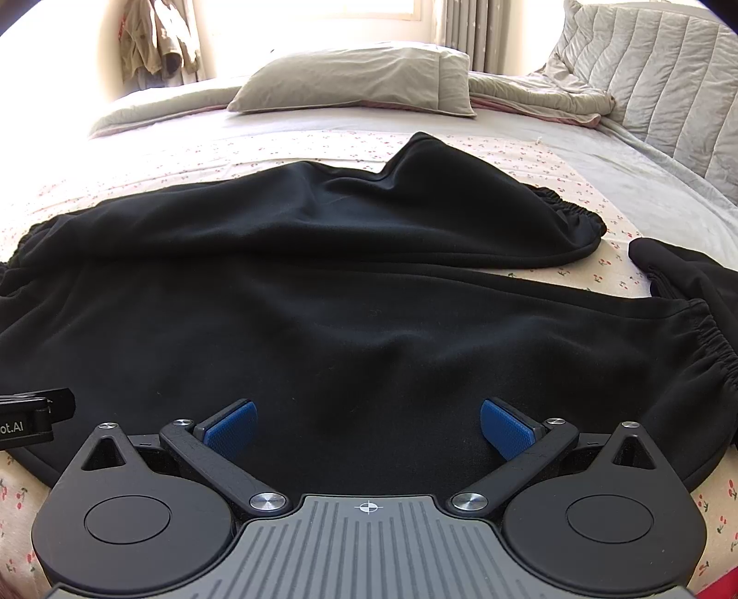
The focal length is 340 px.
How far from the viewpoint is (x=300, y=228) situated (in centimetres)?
26.0

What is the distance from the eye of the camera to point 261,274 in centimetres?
24.9

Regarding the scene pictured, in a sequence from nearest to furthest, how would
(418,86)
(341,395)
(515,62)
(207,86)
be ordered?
(341,395) < (418,86) < (207,86) < (515,62)

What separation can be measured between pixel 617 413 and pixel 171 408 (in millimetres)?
265

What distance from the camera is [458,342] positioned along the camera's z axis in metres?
0.202

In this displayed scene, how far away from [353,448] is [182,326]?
14.6cm

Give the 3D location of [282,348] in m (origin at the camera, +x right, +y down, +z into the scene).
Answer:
(-0.052, 0.017, 0.201)

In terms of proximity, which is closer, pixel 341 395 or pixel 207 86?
pixel 341 395

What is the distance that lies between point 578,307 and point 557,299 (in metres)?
0.018

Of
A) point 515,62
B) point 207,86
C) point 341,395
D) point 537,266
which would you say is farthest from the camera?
point 515,62

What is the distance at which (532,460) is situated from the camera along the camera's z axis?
0.227 ft

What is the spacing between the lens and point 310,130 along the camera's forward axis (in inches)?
23.31

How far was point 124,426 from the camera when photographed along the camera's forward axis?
0.158m

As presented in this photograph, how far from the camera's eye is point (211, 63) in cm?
173.0

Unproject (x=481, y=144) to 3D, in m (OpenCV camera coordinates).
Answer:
(0.207, -0.327, 0.560)

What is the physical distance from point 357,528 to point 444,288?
0.205 metres

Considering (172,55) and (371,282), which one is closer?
(371,282)

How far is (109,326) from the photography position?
211 millimetres

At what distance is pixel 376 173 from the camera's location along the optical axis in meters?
0.399

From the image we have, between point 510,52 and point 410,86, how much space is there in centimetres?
178.6

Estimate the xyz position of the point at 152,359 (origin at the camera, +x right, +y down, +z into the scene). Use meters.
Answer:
(-0.144, 0.026, 0.194)

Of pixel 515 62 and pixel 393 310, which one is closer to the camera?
pixel 393 310

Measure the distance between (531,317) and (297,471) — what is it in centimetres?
17.7
